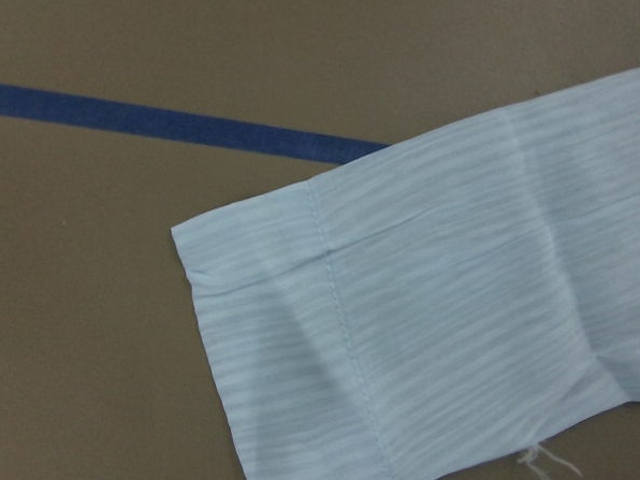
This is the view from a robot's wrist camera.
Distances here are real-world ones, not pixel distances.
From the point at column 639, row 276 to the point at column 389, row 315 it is 10 centimeters.
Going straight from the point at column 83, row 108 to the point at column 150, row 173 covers 3 centimeters.
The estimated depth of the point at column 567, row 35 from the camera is 19 centimeters.
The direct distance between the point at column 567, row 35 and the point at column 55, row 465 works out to 24 centimeters.
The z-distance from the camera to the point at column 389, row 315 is 18 centimeters.
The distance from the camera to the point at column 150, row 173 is 17 centimeters.
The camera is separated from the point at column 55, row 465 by 16 centimeters.
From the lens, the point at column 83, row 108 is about 16 centimeters away.
